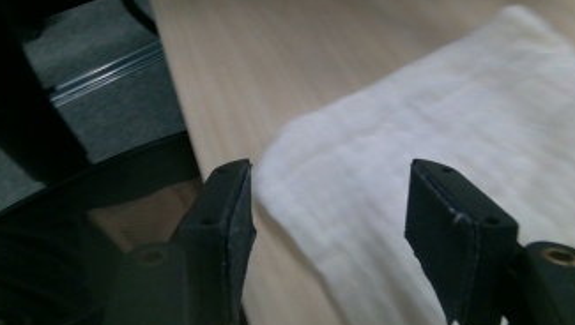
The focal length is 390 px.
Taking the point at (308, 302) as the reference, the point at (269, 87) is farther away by 5.8 centimeters.
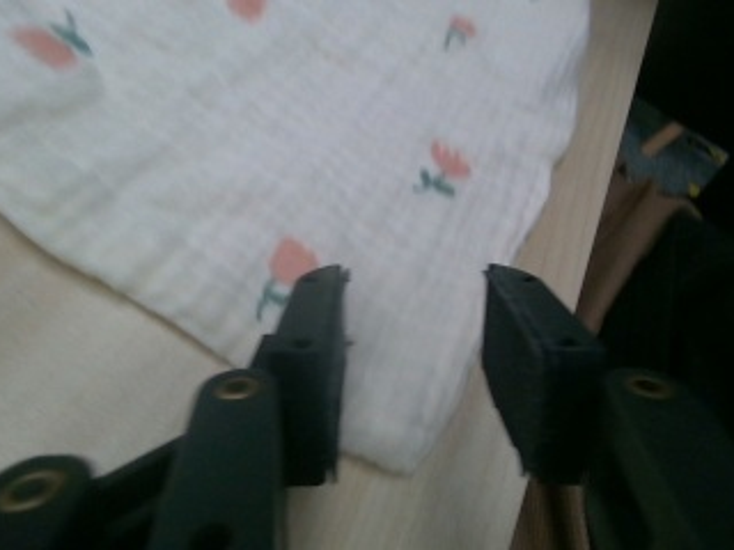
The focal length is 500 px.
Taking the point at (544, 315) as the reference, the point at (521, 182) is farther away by 11.2 centimeters.
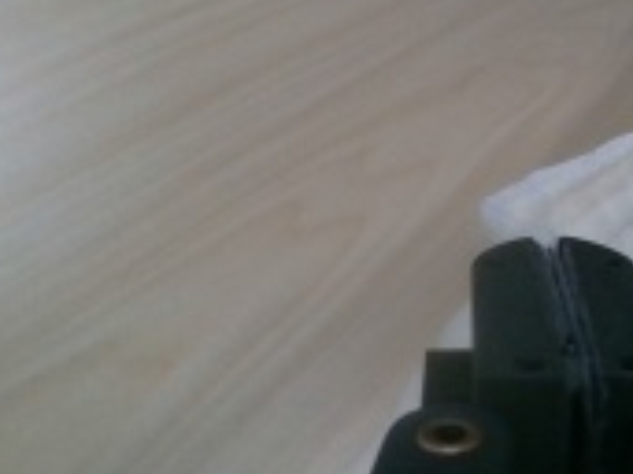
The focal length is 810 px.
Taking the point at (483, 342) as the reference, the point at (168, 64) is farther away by 25.2 centimeters.
